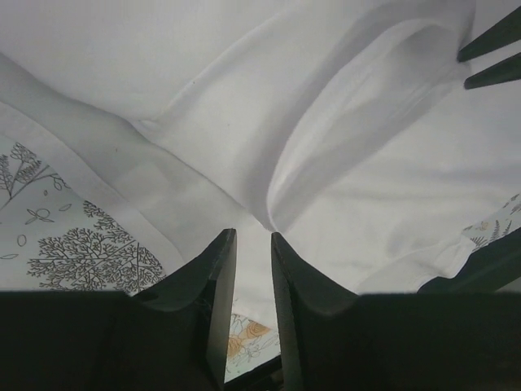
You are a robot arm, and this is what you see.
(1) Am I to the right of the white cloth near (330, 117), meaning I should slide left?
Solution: No
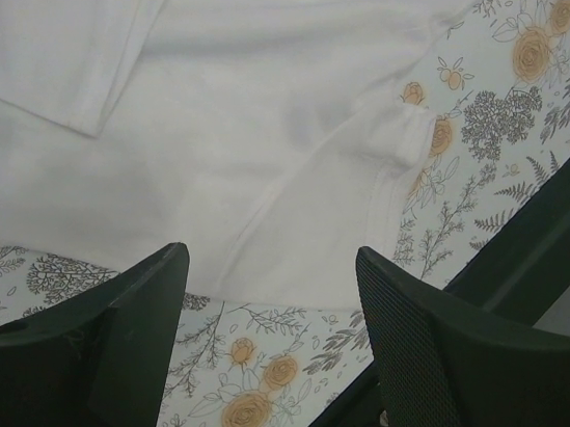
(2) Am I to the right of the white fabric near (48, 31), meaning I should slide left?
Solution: Yes
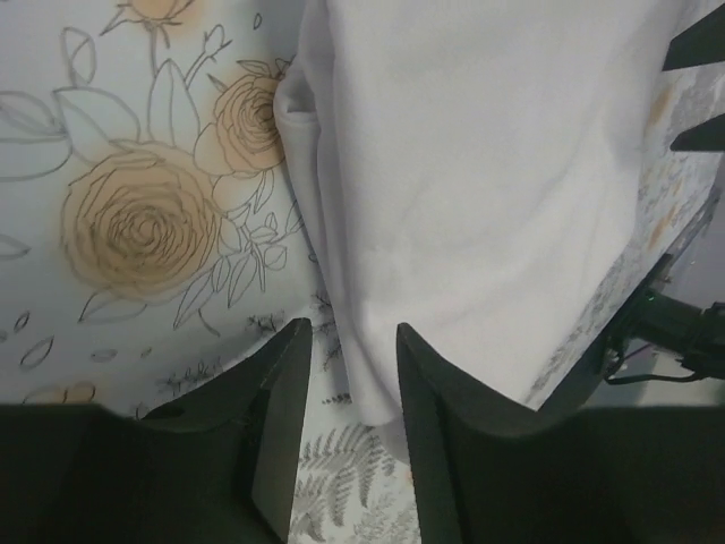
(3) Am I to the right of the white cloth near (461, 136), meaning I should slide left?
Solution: No
